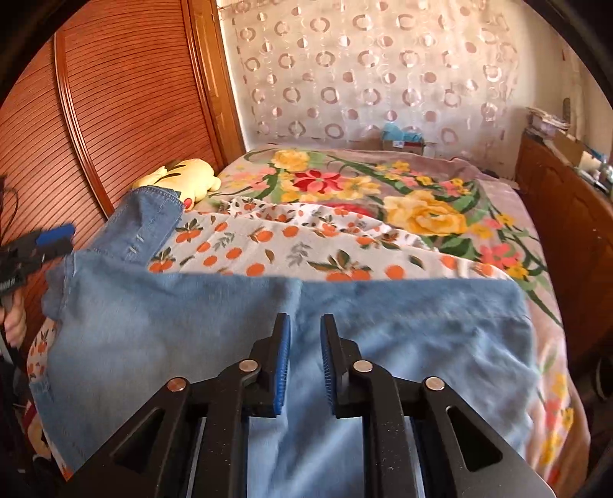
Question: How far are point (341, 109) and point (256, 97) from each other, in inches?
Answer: Approx. 29.6 inches

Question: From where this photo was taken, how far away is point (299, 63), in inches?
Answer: Approx. 52.9 inches

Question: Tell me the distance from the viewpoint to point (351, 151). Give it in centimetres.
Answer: Approx. 112.8 centimetres

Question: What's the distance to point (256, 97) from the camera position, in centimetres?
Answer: Approx. 166.7 centimetres

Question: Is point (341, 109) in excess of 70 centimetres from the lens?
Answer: Yes

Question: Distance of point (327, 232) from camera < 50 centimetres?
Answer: Yes

